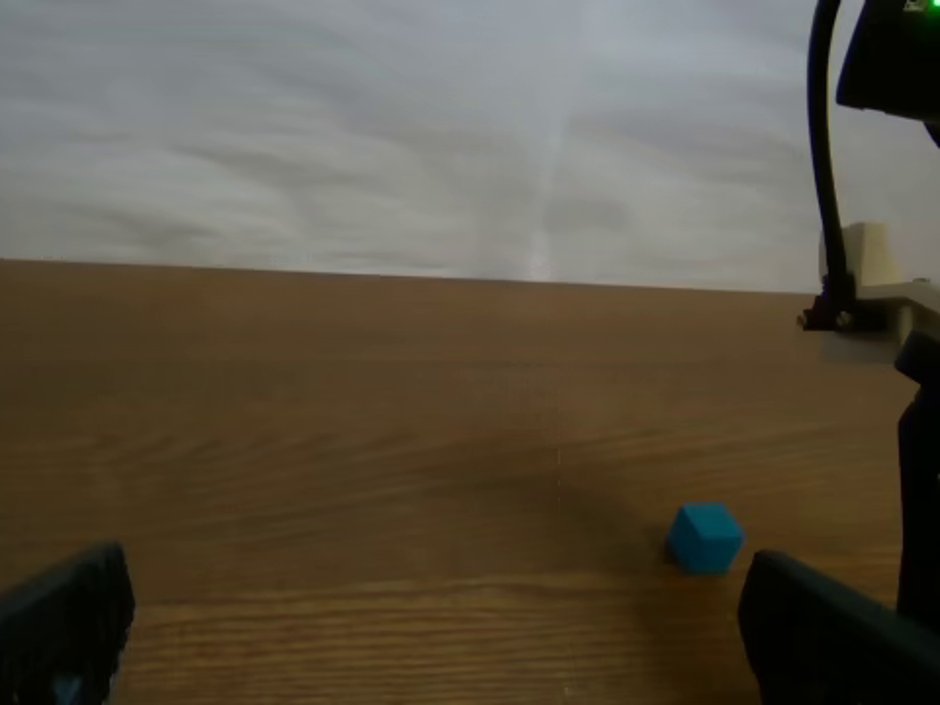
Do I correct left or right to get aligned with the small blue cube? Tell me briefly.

Right, that's it.

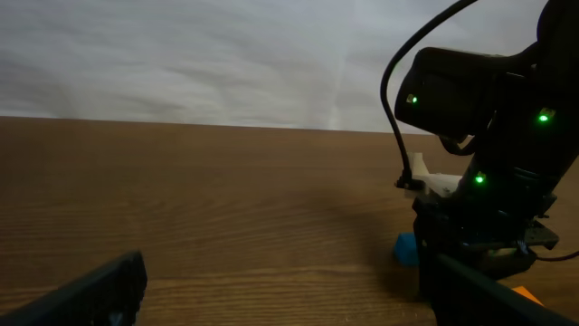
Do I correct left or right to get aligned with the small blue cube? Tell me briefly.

Right, that's it.

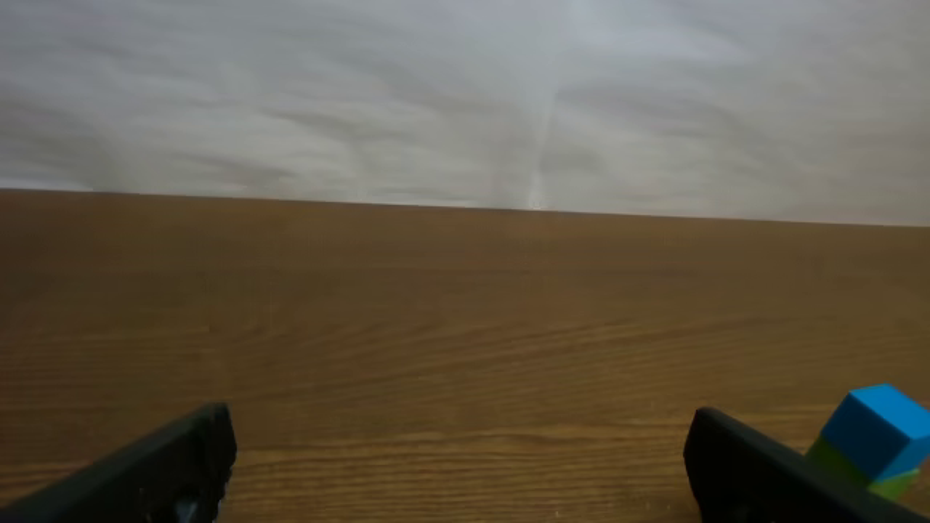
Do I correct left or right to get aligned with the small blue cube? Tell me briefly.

Right, that's it.

